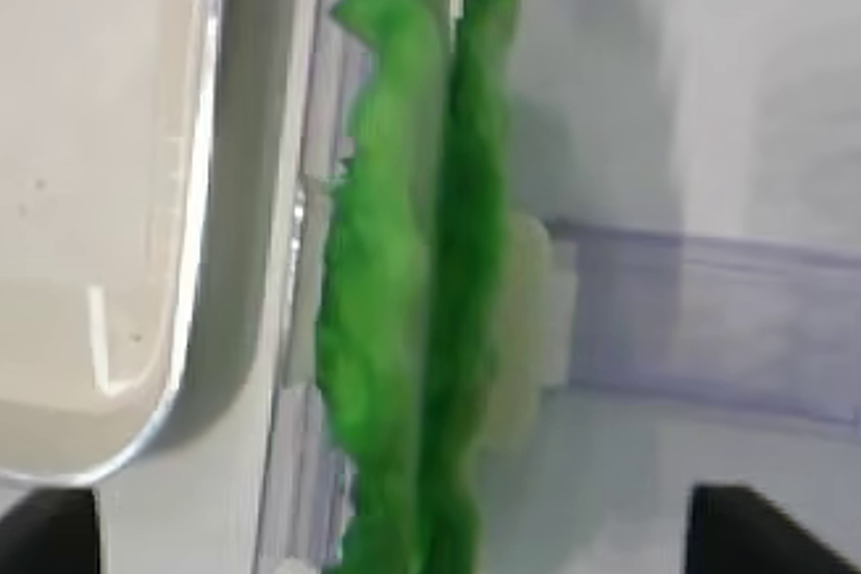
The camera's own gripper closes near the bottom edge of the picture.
Tell me the horizontal and vertical moves to align the end effector with the lettuce located at (x=414, y=283). I need it in centimeters. Round it. Format: JSON Positive means right and down.
Answer:
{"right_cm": 0, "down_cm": -2}
Can you tell how far the lettuce located at (x=414, y=283) is from the camera in centimeters? Round it. Format: JSON
Answer:
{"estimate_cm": 14}
